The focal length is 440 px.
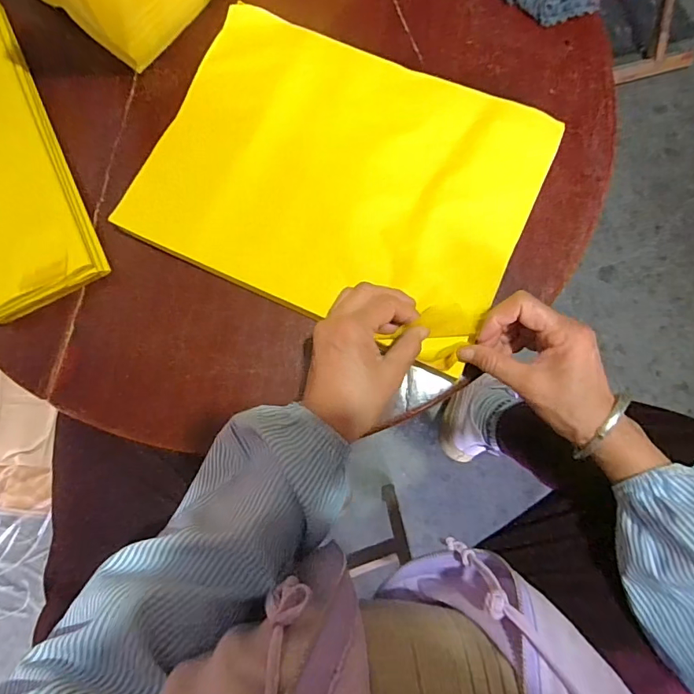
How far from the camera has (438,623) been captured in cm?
26.8

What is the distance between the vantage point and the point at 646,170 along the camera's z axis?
1.035 metres

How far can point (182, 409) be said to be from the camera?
0.416 meters

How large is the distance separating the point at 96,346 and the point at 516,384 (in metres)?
0.386

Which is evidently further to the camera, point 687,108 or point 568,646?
point 687,108

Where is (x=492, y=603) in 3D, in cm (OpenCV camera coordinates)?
(7.8, 13.8, 25.4)

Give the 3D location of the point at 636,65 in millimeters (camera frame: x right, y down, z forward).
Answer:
(673, -657, 999)

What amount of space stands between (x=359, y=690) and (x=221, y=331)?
29.7cm

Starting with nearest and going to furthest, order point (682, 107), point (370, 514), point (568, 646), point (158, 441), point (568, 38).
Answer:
1. point (568, 646)
2. point (158, 441)
3. point (568, 38)
4. point (370, 514)
5. point (682, 107)

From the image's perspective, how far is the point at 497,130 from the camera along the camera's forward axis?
41.4 centimetres

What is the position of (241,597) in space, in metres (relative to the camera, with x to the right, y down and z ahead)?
(-0.065, 0.153, 0.284)

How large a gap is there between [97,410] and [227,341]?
0.136m

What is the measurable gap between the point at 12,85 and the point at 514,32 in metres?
0.532

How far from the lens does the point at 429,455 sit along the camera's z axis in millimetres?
893

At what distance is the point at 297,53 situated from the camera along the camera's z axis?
0.432 meters

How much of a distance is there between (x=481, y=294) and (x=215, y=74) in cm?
34.5

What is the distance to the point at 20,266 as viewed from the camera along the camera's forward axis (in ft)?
1.296

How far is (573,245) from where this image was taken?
43.5 cm

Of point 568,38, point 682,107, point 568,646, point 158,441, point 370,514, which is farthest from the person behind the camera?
point 682,107

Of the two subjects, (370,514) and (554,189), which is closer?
(554,189)

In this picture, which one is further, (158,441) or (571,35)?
(571,35)

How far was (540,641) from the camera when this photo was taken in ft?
0.781

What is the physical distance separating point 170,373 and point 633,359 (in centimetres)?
93.3
